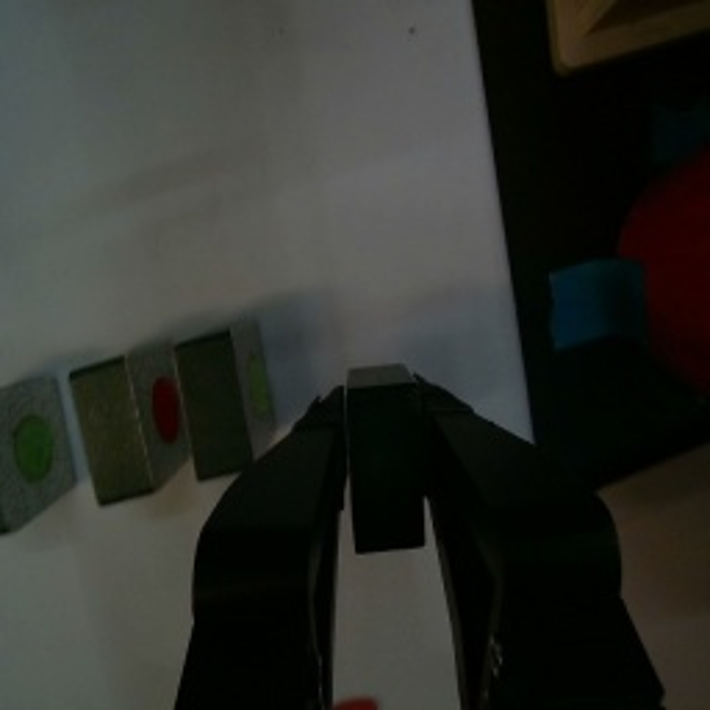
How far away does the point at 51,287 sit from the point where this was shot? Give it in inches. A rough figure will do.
Maybe 7 in.
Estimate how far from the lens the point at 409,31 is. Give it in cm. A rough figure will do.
16 cm from the camera.
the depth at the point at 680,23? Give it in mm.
Somewhere near 152 mm.
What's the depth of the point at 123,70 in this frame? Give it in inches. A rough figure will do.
Estimated at 6 in.
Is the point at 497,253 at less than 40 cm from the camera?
yes
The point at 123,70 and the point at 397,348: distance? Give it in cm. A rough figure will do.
I get 13 cm.
